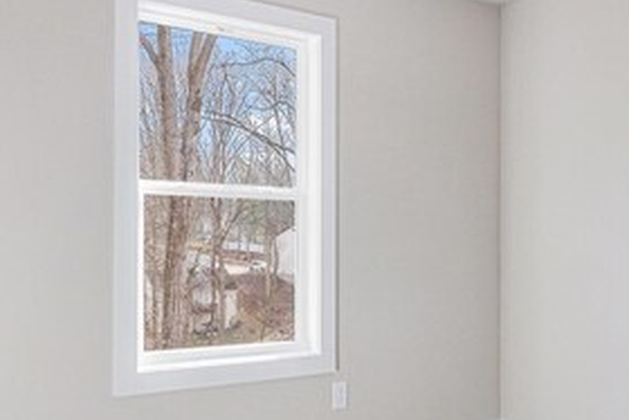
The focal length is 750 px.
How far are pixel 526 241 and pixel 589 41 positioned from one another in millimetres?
1070

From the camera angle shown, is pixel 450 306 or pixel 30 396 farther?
pixel 450 306

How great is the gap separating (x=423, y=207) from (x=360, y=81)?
726mm

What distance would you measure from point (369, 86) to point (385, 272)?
928 millimetres

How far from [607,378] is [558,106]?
139 centimetres

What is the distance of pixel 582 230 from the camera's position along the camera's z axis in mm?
3696

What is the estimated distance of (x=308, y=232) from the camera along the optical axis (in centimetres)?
357

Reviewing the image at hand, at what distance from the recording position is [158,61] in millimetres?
3240

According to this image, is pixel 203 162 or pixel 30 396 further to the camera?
pixel 203 162

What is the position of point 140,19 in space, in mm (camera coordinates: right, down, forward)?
(-723, -793, 3178)

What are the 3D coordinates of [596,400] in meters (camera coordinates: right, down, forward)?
(1.38, 0.94, 3.57)

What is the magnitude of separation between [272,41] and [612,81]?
5.34ft

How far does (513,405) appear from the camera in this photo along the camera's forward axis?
4.04m

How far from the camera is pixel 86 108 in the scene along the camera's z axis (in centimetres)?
293

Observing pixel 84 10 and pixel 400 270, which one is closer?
pixel 84 10

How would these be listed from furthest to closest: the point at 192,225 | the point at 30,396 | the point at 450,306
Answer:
the point at 450,306, the point at 192,225, the point at 30,396

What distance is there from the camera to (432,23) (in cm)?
392

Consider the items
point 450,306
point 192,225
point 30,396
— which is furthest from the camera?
point 450,306

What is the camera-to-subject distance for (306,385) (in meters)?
3.48

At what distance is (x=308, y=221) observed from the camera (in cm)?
356

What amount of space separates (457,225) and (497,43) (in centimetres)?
106

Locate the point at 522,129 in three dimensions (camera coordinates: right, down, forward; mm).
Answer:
(1135, -436, 4055)

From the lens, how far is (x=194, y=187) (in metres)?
3.25
